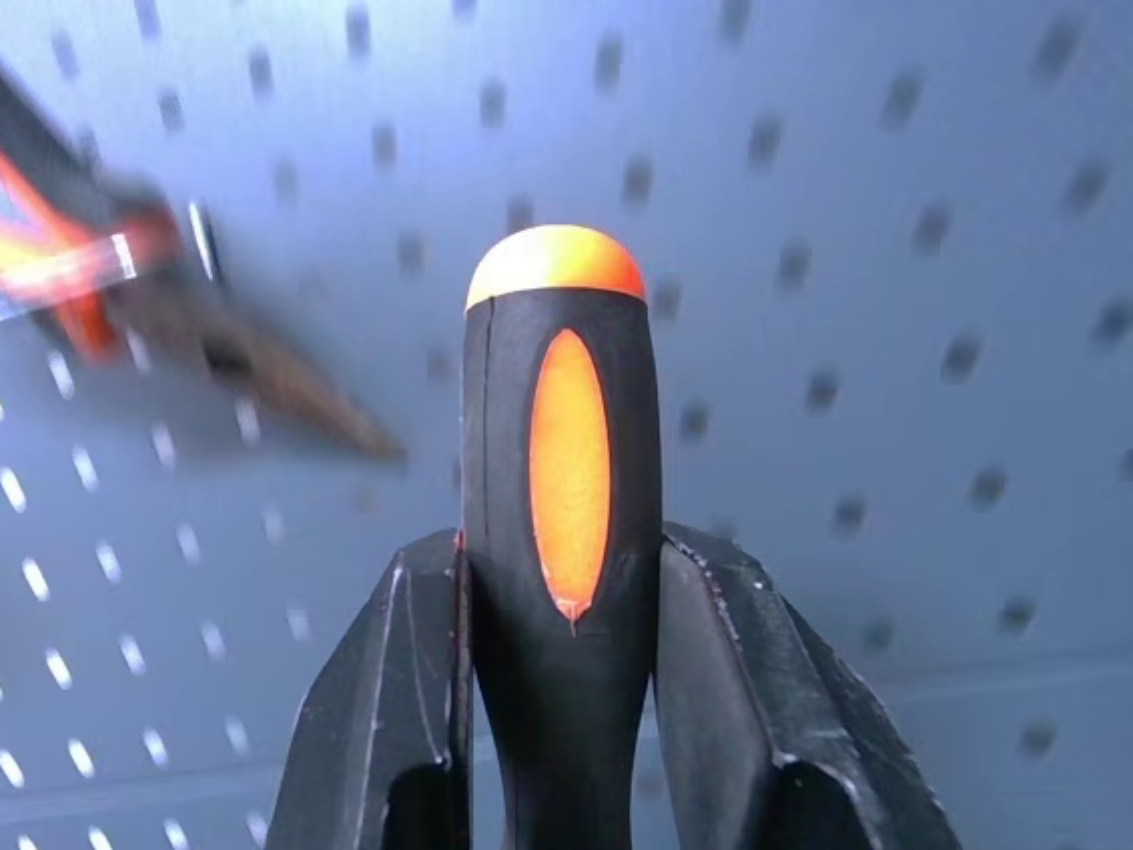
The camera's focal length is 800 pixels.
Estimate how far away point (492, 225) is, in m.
0.155
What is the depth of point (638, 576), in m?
0.086
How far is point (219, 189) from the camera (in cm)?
15.9
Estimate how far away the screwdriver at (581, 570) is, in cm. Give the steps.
Real size ≈ 2.0 cm
Edges: (472, 570), (656, 570)
Size in pixels = 656 − 472 = 184 px
Depth = focal length × real size ÷ size in pixels = 800 × 2.0 ÷ 184 = 8.7 cm
